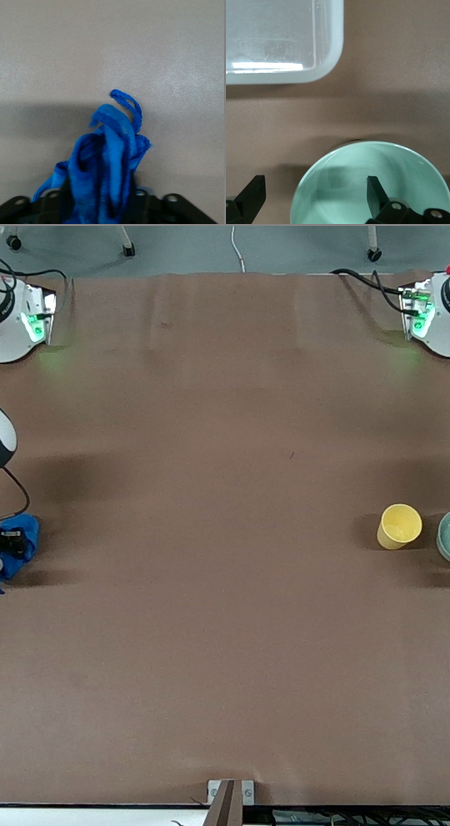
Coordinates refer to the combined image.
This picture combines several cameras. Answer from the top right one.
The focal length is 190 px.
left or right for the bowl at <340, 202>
right

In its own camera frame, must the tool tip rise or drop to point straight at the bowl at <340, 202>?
down

